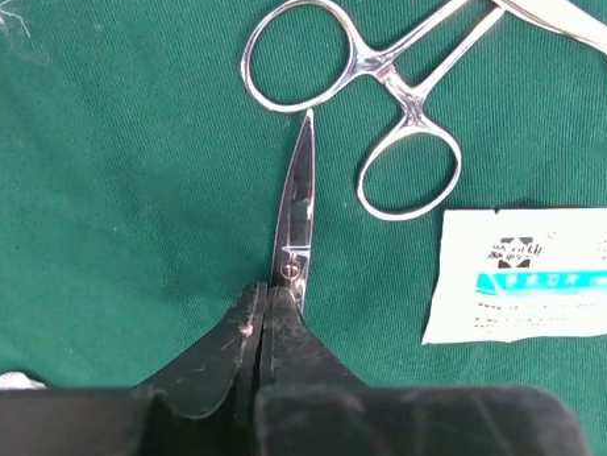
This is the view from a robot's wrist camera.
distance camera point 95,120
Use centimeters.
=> ~12.7 cm.
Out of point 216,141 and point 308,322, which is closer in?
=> Point 216,141.
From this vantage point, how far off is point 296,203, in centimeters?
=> ~14.0 cm.
